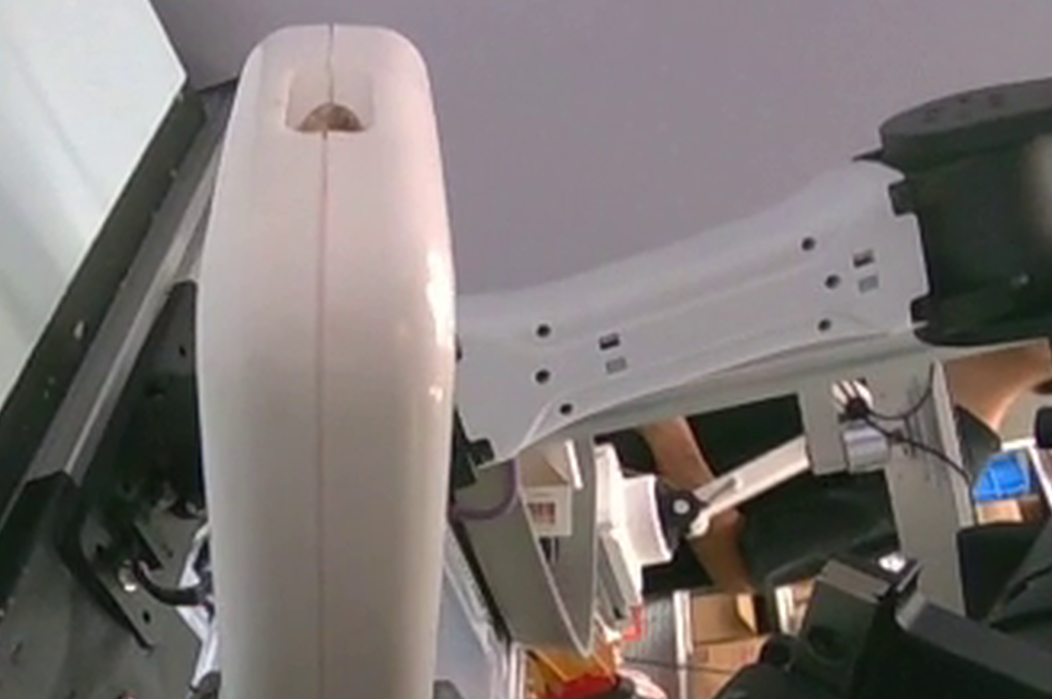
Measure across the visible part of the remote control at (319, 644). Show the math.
Real size ≈ 1.6 cm
Edges: (222, 644), (434, 644)
Size in pixels = 434 − 222 = 212 px
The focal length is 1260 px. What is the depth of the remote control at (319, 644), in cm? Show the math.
Distance = focal length × real size / size in pixels = 1260 × 1.6 / 212 = 9.5 cm
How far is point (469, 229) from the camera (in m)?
0.83
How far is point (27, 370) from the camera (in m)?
0.52
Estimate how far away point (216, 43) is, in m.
0.77
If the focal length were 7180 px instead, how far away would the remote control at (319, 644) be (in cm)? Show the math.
Distance = focal length × real size / size in pixels = 7180 × 1.6 / 212 = 54.2 cm
